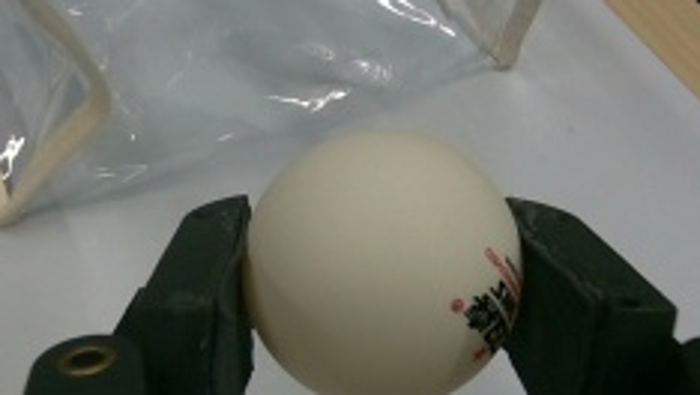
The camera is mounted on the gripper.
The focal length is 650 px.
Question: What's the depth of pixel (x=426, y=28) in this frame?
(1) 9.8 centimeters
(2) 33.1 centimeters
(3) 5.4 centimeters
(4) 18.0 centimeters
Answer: (2)

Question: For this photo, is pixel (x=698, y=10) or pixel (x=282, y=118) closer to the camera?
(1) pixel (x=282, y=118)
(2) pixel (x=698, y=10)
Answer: (1)

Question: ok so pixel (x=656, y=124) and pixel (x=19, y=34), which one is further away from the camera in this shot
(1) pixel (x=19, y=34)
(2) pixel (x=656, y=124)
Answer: (2)

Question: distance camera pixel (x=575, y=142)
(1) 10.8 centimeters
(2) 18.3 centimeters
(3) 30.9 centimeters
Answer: (3)

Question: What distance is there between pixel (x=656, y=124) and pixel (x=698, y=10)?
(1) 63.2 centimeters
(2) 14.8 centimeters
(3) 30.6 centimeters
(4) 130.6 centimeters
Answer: (2)

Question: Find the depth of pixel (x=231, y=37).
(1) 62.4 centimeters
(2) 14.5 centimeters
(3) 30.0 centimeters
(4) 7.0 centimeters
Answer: (3)

